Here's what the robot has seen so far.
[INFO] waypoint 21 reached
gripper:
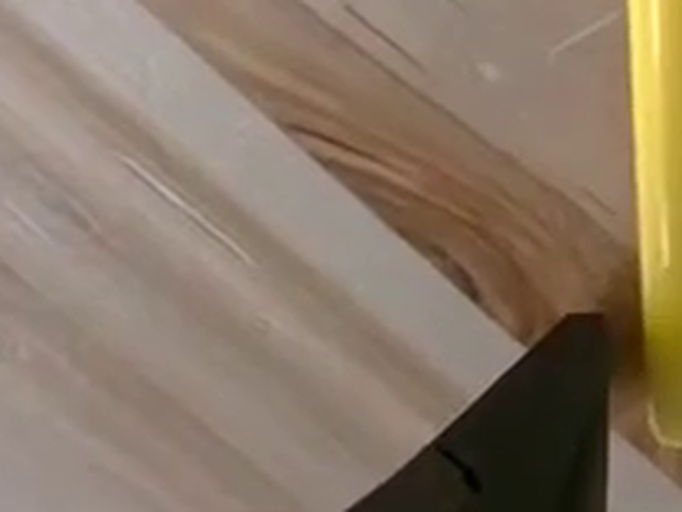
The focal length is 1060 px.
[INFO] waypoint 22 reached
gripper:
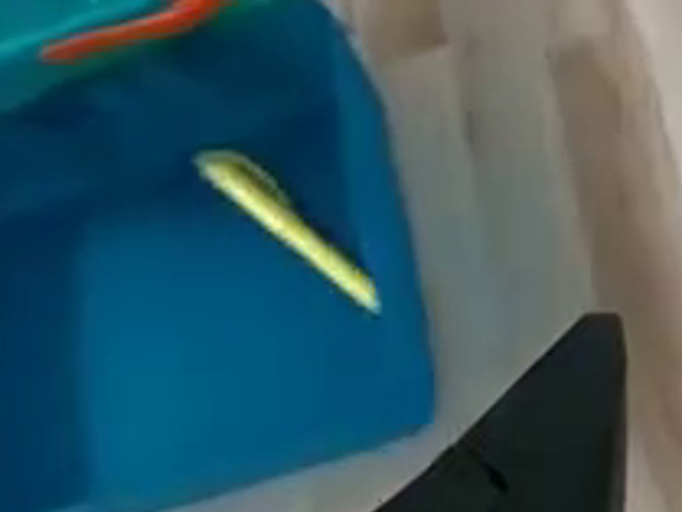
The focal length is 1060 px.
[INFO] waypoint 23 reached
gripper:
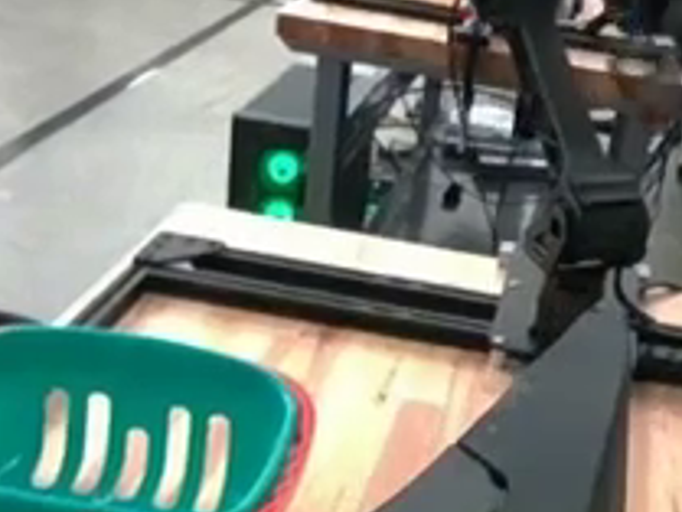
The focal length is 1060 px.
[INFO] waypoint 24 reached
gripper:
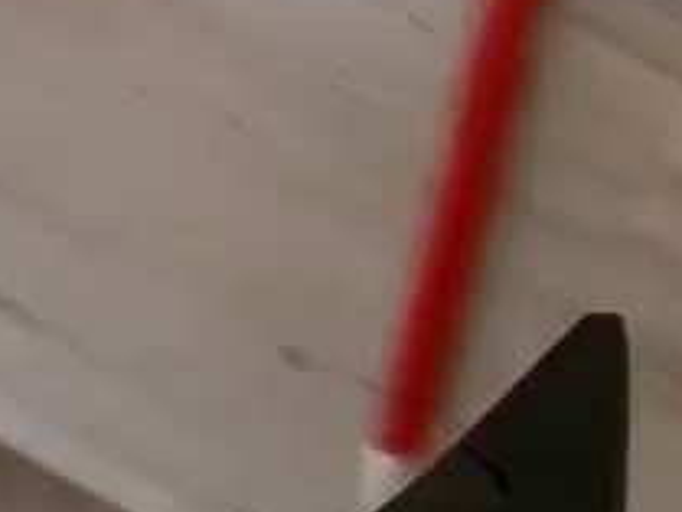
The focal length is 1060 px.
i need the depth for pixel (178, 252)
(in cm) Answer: around 14.9 cm
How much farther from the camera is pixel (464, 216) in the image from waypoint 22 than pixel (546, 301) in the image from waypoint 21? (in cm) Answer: 34.8 cm
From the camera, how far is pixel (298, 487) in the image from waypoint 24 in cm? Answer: around 15.0 cm
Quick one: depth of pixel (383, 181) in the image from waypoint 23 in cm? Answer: around 288.4 cm
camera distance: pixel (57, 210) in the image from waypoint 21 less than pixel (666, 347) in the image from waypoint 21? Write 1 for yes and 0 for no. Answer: 0
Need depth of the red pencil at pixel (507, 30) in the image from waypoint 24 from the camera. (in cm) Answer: around 13.2 cm
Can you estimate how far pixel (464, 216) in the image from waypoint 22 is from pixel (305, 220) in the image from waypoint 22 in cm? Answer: around 7.7 cm
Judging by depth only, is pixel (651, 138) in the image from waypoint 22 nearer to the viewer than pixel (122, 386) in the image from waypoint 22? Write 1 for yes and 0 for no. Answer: 1
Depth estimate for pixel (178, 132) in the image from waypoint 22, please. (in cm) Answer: around 52.9 cm
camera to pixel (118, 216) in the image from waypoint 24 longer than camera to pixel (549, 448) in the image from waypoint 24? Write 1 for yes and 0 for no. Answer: 1
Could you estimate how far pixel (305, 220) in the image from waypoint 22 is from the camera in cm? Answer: around 49.8 cm
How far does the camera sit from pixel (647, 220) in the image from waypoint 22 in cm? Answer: around 42.5 cm
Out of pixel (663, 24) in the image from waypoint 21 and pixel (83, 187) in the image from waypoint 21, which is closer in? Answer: pixel (663, 24) in the image from waypoint 21
